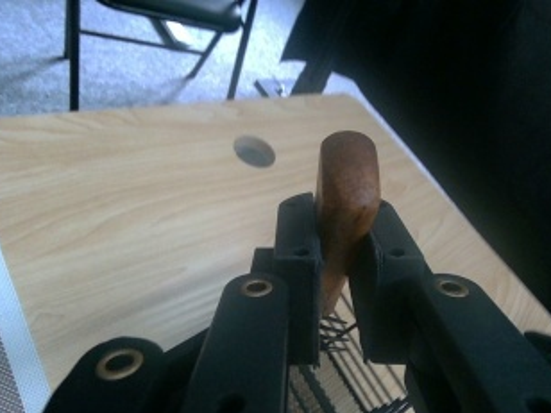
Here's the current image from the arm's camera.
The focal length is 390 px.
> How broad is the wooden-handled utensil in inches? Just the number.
0.5
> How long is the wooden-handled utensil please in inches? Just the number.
1.4
